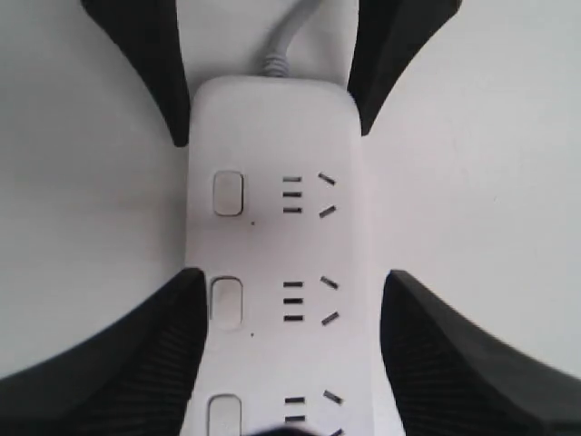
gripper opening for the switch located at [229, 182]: 0.01 metres
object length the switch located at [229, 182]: 0.02 metres
